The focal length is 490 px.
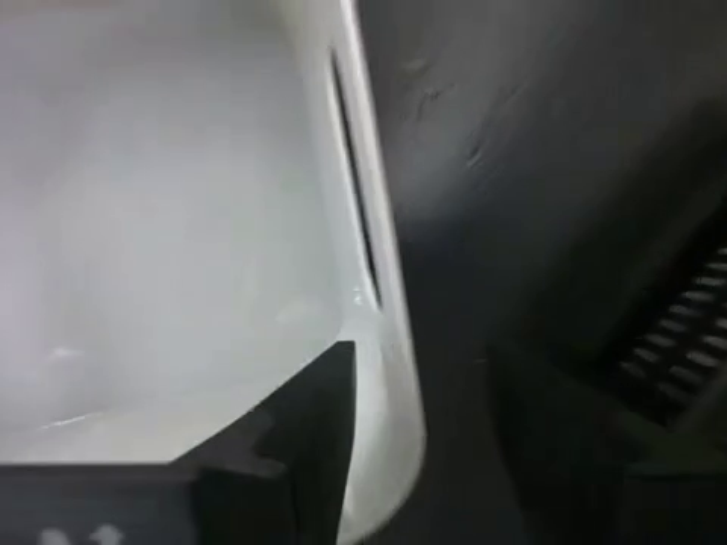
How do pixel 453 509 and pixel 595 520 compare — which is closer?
pixel 595 520

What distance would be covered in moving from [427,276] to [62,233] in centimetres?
12.4

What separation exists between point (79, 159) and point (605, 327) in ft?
0.653

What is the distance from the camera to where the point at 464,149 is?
17.1cm

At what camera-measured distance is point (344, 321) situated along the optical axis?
0.177m

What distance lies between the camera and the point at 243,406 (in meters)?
0.175

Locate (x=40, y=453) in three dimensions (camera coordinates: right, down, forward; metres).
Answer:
(-0.112, 0.062, 0.171)

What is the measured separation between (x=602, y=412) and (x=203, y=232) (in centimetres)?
13.7

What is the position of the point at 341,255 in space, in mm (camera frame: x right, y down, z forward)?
(-8, -6, 173)

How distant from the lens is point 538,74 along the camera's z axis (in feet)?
0.551

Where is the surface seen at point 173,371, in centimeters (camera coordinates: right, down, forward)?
(-6.8, 3.6, 17.8)

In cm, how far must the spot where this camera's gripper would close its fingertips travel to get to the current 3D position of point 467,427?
10.2

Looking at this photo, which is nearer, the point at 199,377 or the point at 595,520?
the point at 595,520

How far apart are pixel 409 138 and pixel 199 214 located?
7.6cm

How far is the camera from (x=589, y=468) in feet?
0.208

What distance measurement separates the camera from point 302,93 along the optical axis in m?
0.161

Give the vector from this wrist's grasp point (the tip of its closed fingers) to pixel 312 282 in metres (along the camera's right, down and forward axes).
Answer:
(-0.032, -0.017, 0.067)

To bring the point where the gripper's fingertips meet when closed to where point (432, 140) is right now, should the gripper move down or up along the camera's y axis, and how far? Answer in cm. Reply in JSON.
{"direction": "up", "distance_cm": 6.6}

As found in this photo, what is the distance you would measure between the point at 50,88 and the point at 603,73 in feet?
0.598

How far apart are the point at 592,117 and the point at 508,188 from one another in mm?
40

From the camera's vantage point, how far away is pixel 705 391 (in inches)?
5.55

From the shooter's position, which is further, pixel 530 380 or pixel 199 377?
pixel 199 377

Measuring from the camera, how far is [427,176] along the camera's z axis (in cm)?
17.2

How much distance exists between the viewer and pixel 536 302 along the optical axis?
0.187 m

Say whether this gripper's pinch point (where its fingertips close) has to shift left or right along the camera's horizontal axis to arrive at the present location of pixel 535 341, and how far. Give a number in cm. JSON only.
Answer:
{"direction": "right", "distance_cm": 5.4}
